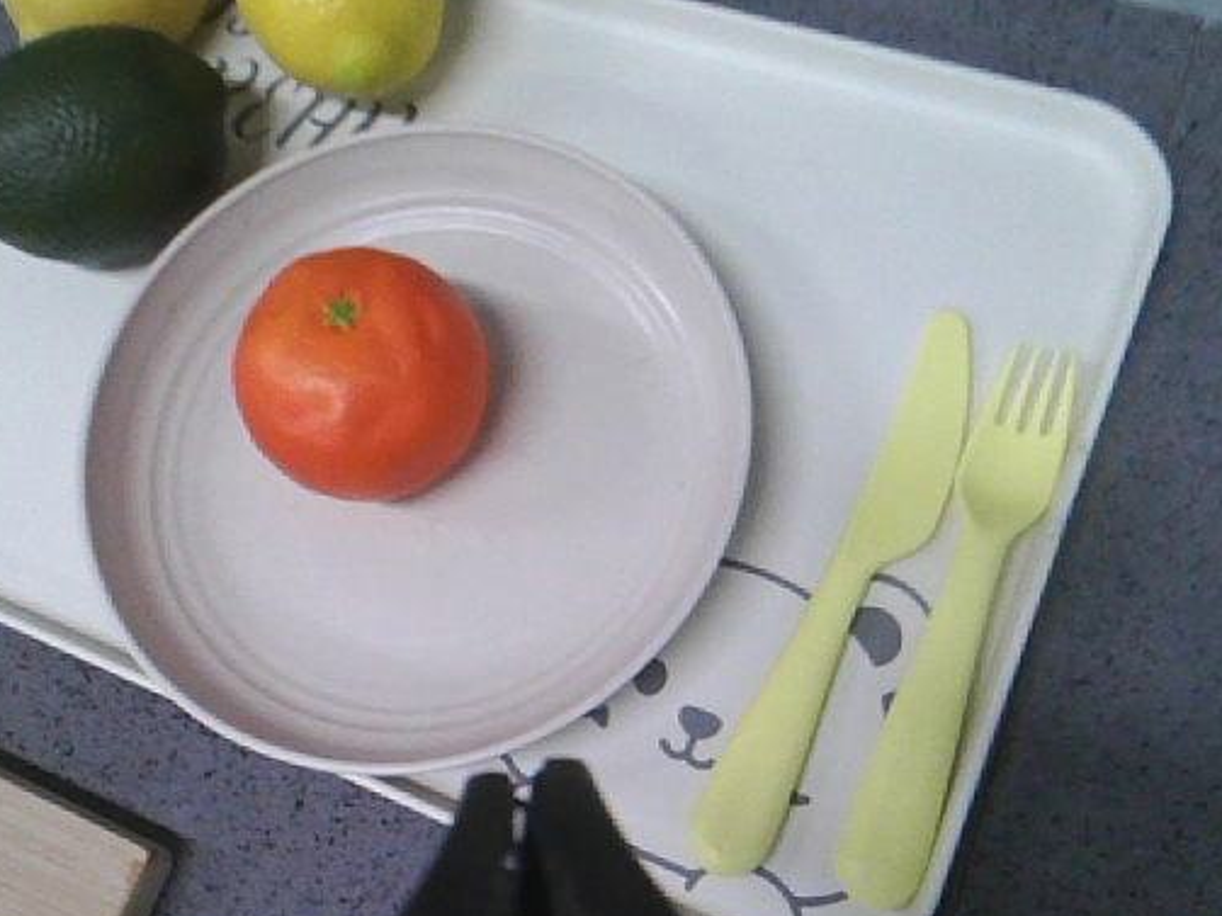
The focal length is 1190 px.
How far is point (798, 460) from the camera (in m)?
0.346
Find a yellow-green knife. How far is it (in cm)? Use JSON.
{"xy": [844, 596], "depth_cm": 32.8}
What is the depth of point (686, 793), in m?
0.323
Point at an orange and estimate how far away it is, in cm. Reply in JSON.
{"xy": [360, 372], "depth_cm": 31.2}
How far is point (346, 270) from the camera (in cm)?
32.4
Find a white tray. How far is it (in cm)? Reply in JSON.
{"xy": [819, 146], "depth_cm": 37.5}
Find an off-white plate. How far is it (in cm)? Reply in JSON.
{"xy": [552, 562], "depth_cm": 34.9}
